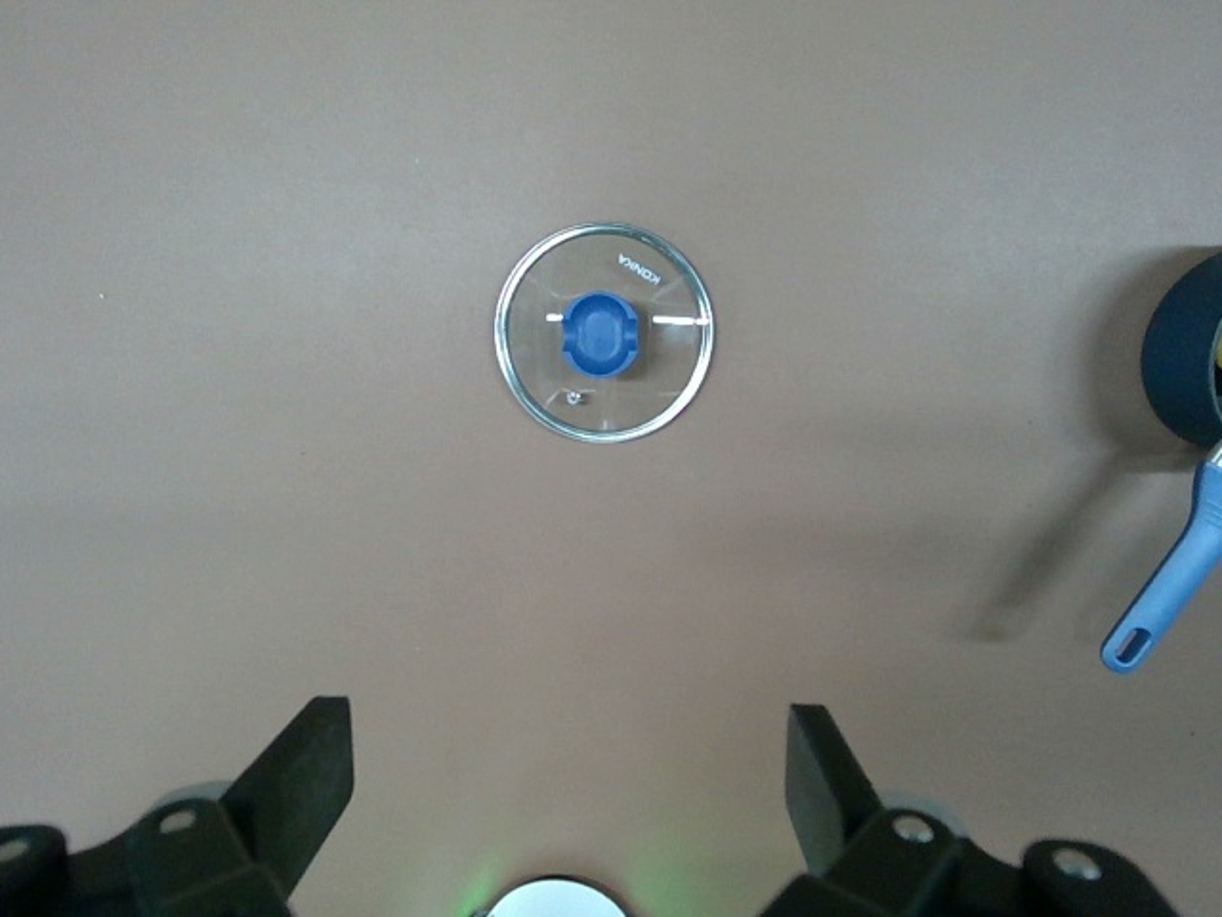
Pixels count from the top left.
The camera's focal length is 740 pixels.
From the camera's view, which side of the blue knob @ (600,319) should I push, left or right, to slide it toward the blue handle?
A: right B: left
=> B: left
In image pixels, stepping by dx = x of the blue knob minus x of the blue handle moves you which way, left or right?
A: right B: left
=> B: left
